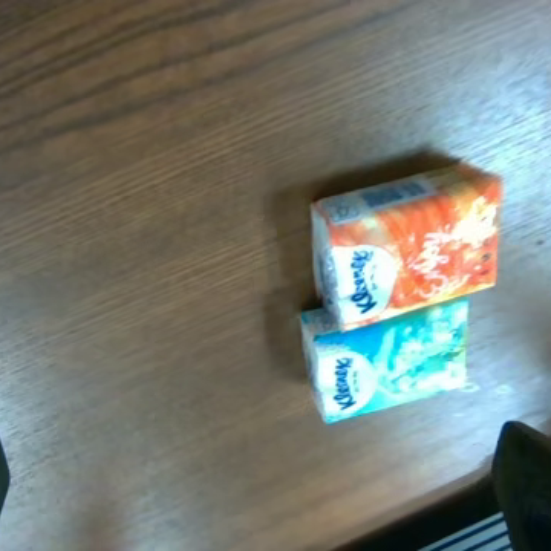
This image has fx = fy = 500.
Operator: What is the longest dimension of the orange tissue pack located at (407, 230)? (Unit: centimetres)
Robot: Approximately 7.8 cm.
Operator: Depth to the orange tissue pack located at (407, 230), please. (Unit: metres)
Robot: Approximately 0.196 m.
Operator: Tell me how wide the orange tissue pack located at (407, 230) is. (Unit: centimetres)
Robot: Approximately 5.4 cm.
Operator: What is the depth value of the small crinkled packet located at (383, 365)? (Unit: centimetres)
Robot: Approximately 22.6 cm.
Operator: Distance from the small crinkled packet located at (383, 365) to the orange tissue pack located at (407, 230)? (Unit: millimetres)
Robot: Approximately 66 mm.
